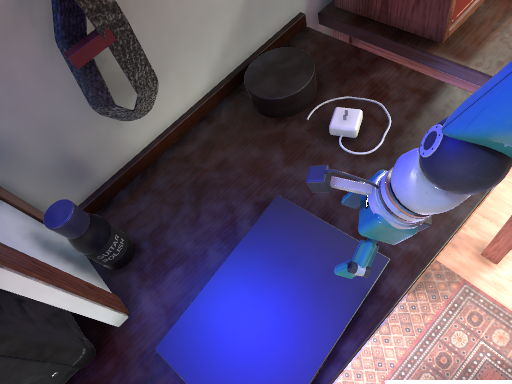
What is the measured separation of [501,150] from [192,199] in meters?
0.556

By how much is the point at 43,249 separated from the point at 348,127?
56.5 centimetres

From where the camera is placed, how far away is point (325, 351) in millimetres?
521

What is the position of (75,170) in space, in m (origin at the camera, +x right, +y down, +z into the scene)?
(-0.351, -0.042, 0.706)

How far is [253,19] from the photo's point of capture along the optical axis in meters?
0.807

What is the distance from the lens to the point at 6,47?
52.2 cm

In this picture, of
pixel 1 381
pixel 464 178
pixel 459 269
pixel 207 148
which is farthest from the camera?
pixel 459 269

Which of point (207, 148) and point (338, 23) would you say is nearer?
point (207, 148)

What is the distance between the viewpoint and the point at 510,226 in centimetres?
101.3

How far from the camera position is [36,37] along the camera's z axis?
54.1cm

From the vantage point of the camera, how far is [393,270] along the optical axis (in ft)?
1.871

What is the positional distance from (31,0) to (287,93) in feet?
1.456

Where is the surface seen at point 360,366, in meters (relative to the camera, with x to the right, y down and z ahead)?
(0.331, 0.553, 1.150)

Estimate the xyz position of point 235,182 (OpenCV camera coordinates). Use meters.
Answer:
(-0.041, -0.019, 0.728)

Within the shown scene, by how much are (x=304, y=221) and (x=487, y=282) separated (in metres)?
0.905

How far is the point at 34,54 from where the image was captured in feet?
1.807

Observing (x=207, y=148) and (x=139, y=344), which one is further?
(x=207, y=148)

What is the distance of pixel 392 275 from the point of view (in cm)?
56.7

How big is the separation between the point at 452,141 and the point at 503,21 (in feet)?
2.214

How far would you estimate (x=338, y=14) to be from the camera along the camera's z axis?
908 mm

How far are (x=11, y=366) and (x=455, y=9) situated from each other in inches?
38.47

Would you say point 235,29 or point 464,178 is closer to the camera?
point 464,178

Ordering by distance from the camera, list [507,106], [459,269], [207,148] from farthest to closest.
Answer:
[459,269], [207,148], [507,106]
